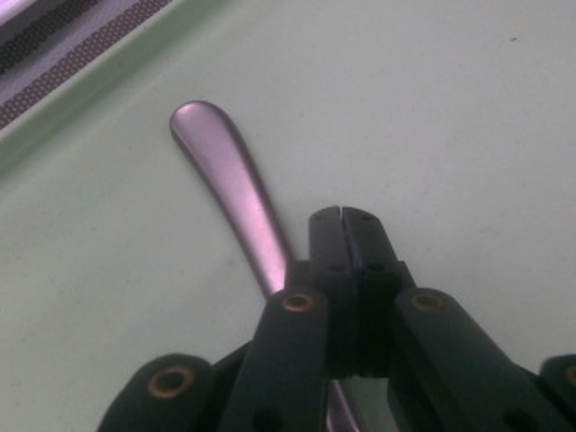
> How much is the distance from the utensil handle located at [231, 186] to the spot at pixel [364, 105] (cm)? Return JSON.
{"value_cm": 5.3}
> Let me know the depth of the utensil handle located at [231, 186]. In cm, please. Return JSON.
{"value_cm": 12.2}
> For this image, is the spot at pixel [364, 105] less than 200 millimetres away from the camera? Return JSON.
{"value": true}
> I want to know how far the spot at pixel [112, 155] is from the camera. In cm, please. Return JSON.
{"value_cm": 12.8}
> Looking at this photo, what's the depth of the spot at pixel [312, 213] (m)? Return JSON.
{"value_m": 0.120}
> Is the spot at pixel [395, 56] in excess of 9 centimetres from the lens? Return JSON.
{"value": true}
